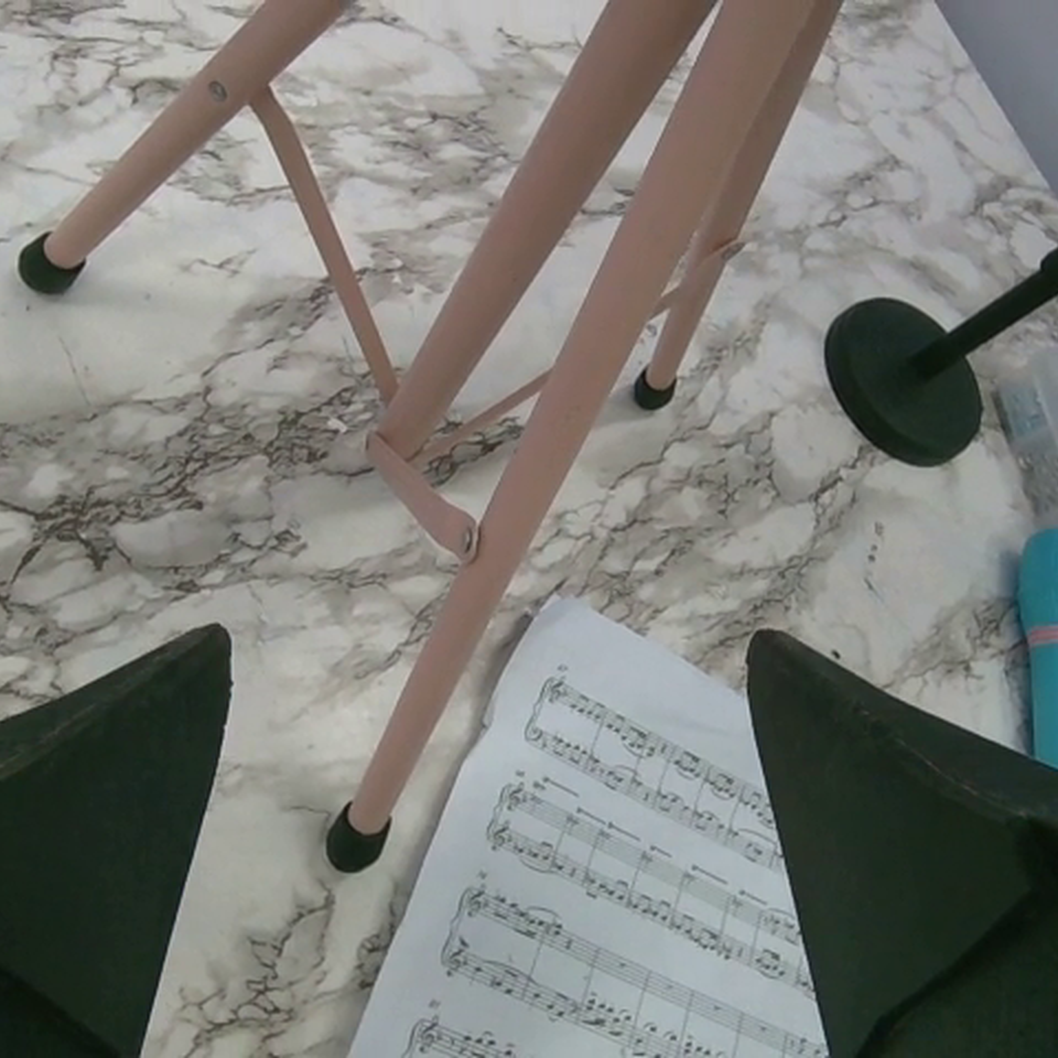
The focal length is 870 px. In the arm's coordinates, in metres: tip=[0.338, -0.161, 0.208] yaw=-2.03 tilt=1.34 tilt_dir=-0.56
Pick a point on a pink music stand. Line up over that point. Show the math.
Pink music stand: at (737, 100)
Spot straight below the gripper: (304, 804)
Gap right in the picture ≈ 0.022 m
Gap up in the picture ≈ 0.081 m
Picture right, in the arm's axes = (cos(yaw), sin(yaw)) = (cos(-2.03), sin(-2.03)) = (-0.443, -0.896)
Picture up, in the arm's axes = (-sin(yaw), cos(yaw)) = (0.896, -0.443)
Move = gap right × picture right + gap up × picture up = 0.022 × (-0.443, -0.896) + 0.081 × (0.896, -0.443) = (0.063, -0.056) m
Target = tip + move = (0.338, -0.161) + (0.063, -0.056) = (0.401, -0.217) m
Distance to move = √(0.063² + (-0.056)²) = 0.084 m
Lined up to begin with (within 0.02 m)? 0.084 ≥ 0.02, so no
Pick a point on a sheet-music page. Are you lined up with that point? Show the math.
Sheet-music page: at (600, 913)
Spot straight below the gripper: (304, 804)
Gap right in the picture ≈ 0.117 m
Gap up in the picture ≈ -0.035 m
Picture right, in the arm's axes = (cos(yaw), sin(yaw)) = (cos(-2.03), sin(-2.03)) = (-0.443, -0.896)
Picture up, in the arm's axes = (-sin(yaw), cos(yaw)) = (0.896, -0.443)
Move = gap right × picture right + gap up × picture up = 0.117 × (-0.443, -0.896) + (-0.035) × (0.896, -0.443) = (-0.083, -0.089) m
Target = tip + move = (0.338, -0.161) + (-0.083, -0.089) = (0.255, -0.250) m
Distance to move = √((-0.083)² + (-0.089)²) = 0.122 m
Lined up (within 0.02 m)? 0.122 ≥ 0.02, so no
